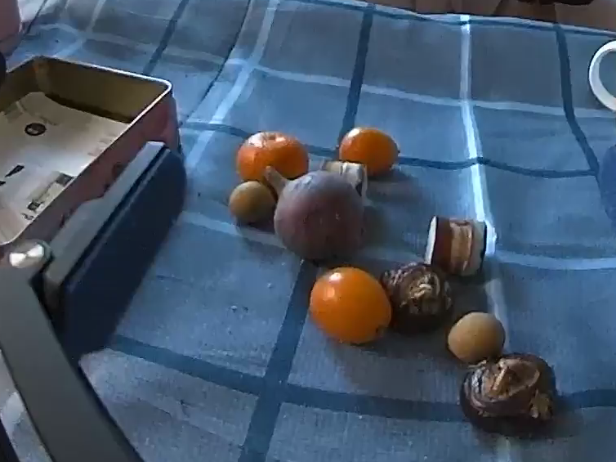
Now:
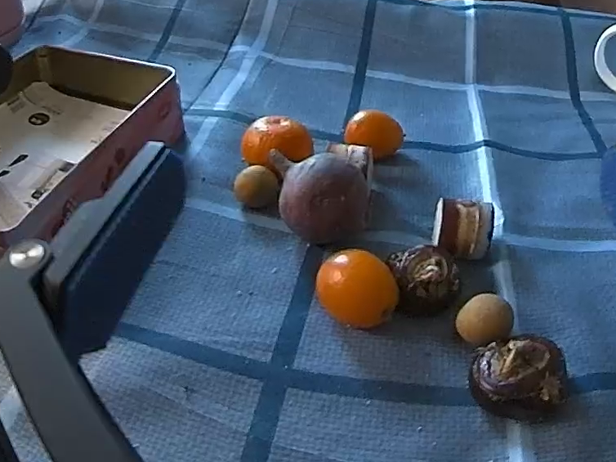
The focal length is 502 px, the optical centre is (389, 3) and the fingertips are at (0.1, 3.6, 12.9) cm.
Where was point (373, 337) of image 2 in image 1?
[366, 353]
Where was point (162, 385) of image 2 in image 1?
[158, 398]
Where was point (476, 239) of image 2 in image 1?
[469, 257]
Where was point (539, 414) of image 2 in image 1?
[529, 430]
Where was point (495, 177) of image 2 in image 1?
[488, 194]
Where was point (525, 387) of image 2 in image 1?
[515, 404]
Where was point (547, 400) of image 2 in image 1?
[537, 417]
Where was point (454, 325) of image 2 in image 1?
[446, 342]
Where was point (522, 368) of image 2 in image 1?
[512, 386]
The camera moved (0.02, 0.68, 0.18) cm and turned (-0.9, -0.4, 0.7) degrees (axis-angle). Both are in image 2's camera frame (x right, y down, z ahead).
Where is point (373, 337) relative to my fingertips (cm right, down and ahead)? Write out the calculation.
In image 1: (366, 353)
Lens distortion: too large to triangulate
Depth ≈ 19.8 cm
Right of the camera ≈ -0.7 cm
Down from the camera ≈ 15.7 cm
Offset = (right, down, depth) - fingertips = (-0.7, 15.7, 19.8) - (0.1, 3.6, 12.9) = (-0.8, 12.1, 6.9) cm
Between the fingers? no
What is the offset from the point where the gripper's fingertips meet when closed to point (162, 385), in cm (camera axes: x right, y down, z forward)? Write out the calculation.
In image 1: (158, 398)
Lens distortion: too large to triangulate
Depth ≈ 15.0 cm
Right of the camera ≈ -9.7 cm
Down from the camera ≈ 16.3 cm
Offset = (right, down, depth) - fingertips = (-9.7, 16.3, 15.0) - (0.1, 3.6, 12.9) = (-9.8, 12.7, 2.1) cm
Between the fingers? no
